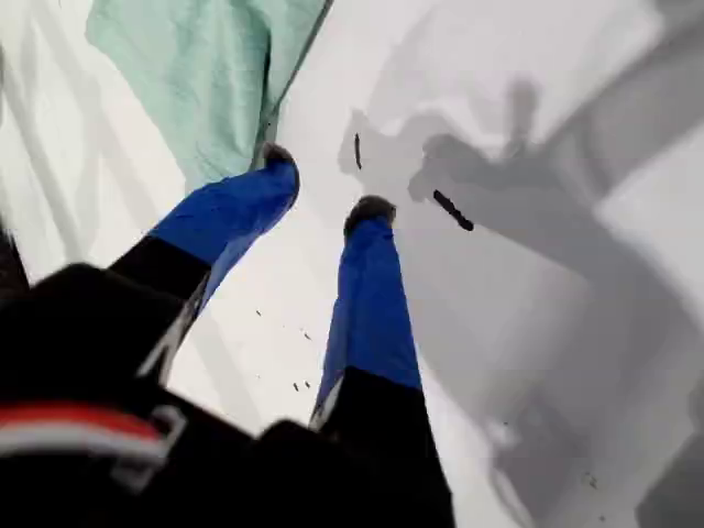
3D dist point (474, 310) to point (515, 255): 2.4 cm
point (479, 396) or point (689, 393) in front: point (689, 393)
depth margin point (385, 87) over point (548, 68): 3.9 cm
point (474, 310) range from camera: 17.0 cm
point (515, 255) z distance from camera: 15.5 cm
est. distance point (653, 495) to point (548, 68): 11.4 cm
